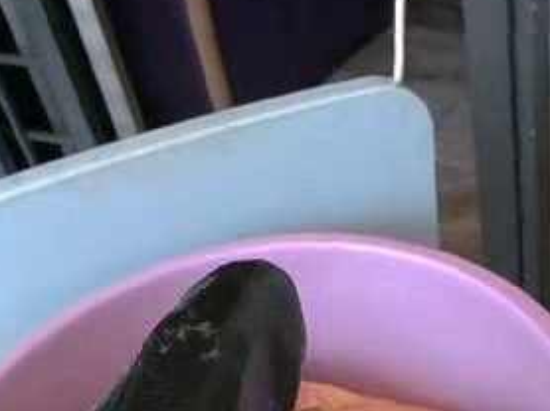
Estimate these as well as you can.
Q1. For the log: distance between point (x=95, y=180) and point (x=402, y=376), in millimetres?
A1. Straight line: 214 millimetres.

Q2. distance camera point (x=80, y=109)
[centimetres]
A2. Close to 129.9 centimetres.

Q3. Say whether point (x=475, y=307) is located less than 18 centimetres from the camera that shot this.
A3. No.

